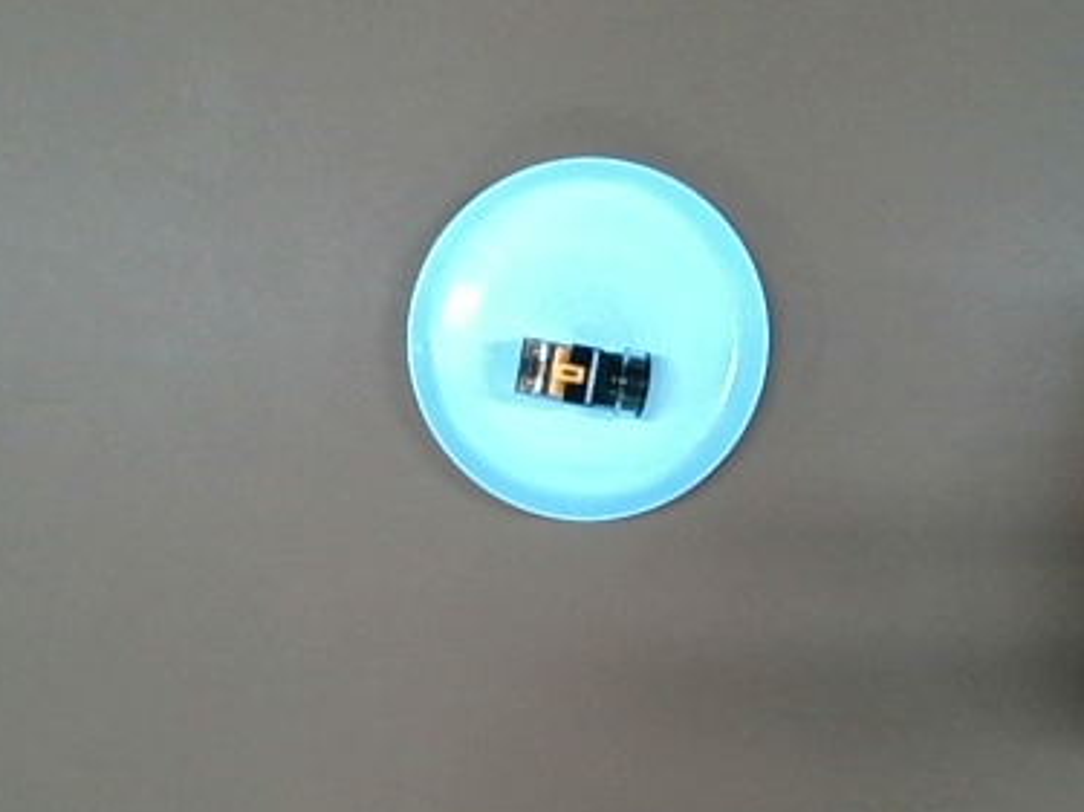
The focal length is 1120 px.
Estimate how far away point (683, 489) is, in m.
0.586
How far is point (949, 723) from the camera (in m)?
0.614
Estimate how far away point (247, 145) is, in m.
0.589
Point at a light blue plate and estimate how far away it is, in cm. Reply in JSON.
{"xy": [602, 252], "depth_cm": 58.4}
